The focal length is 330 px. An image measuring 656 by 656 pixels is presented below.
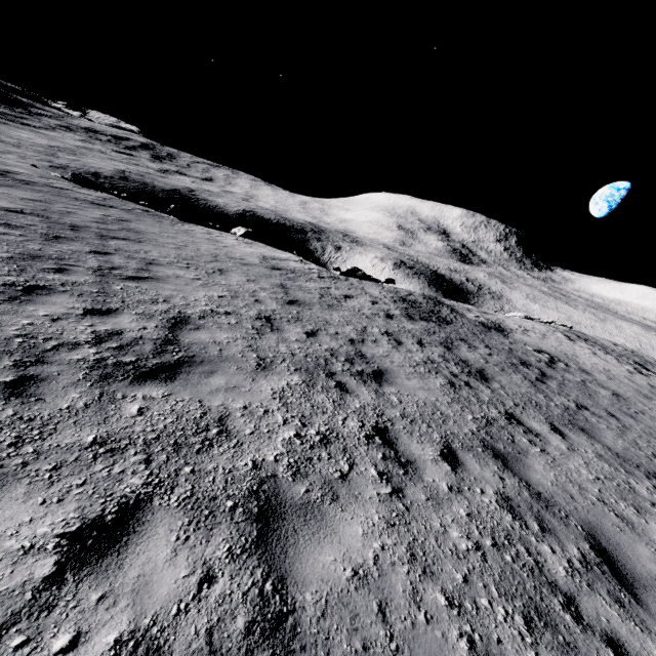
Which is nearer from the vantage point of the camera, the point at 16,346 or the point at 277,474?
the point at 277,474

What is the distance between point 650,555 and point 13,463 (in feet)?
22.6

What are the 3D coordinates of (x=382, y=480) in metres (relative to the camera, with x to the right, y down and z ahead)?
(0.61, 1.70, 3.67)

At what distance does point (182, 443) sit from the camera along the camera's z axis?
321 cm

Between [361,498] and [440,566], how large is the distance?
2.80 ft

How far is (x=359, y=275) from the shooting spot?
2412cm

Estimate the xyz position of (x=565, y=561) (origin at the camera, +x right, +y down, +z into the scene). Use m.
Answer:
(2.52, 2.48, 3.49)

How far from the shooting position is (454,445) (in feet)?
16.6

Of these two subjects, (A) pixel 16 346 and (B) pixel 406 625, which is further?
(A) pixel 16 346

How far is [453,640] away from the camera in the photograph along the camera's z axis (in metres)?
2.31

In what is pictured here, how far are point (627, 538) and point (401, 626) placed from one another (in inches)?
161

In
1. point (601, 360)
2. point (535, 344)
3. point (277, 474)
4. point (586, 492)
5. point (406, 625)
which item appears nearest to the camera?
point (406, 625)

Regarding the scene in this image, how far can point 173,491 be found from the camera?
2666mm

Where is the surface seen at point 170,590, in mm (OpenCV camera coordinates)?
(-962, 1608, 2006)

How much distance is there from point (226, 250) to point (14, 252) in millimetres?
8292

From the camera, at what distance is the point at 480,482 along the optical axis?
14.3 feet

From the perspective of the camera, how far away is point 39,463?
8.21 ft

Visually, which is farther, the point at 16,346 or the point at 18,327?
the point at 18,327

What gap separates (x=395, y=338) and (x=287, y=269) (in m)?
6.86

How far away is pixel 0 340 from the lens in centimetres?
371

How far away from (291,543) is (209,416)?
1718mm

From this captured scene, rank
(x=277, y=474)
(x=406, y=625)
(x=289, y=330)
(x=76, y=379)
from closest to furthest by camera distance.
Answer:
(x=406, y=625)
(x=277, y=474)
(x=76, y=379)
(x=289, y=330)

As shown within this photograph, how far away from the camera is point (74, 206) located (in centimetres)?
1252
